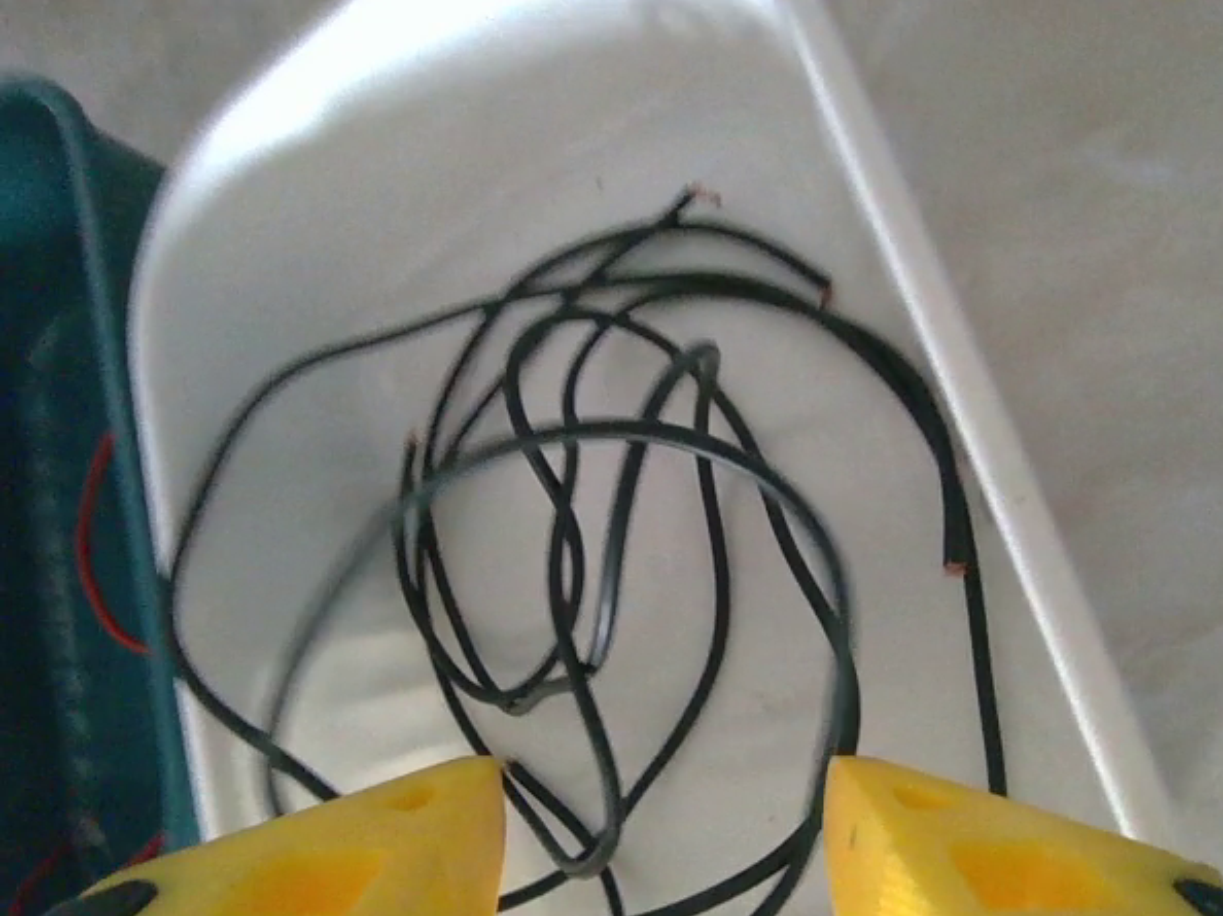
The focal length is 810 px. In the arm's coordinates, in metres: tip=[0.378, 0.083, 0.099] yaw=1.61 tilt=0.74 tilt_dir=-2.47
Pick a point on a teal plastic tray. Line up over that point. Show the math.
Teal plastic tray: at (93, 777)
Going straight down, the gripper lands at: (855, 705)
Gap right in the picture: about -0.264 m
Gap up in the picture: about -0.039 m
Picture right, in the arm's axes = (cos(yaw), sin(yaw)) = (cos(1.61), sin(1.61)) = (-0.039, 0.999)
Picture up, in the arm's axes = (-sin(yaw), cos(yaw)) = (-0.999, -0.039)
Move = gap right * picture right + gap up * picture up = -0.264 * (-0.039, 0.999) + (-0.039) * (-0.999, -0.039) = (0.049, -0.262) m
Target = tip + move = (0.378, 0.083) + (0.049, -0.262) = (0.427, -0.179) m
Distance to move = sqrt(0.049^2 + (-0.262)^2) = 0.267 m
Already lined up (within 0.02 m)? 0.267 >= 0.02, so no
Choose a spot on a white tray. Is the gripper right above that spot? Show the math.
White tray: at (437, 138)
Going straight down, the gripper lands at: (855, 705)
Gap right in the picture: about -0.086 m
Gap up in the picture: about 0.131 m
Picture right, in the arm's axes = (cos(yaw), sin(yaw)) = (cos(1.61), sin(1.61)) = (-0.039, 0.999)
Picture up, in the arm's axes = (-sin(yaw), cos(yaw)) = (-0.999, -0.039)
Move = gap right * picture right + gap up * picture up = -0.086 * (-0.039, 0.999) + 0.131 * (-0.999, -0.039) = (-0.128, -0.091) m
Target = tip + move = (0.378, 0.083) + (-0.128, -0.091) = (0.250, -0.008) m
Distance to move = sqrt((-0.128)^2 + (-0.091)^2) = 0.157 m
Lined up (within 0.02 m)? 0.157 >= 0.02, so no
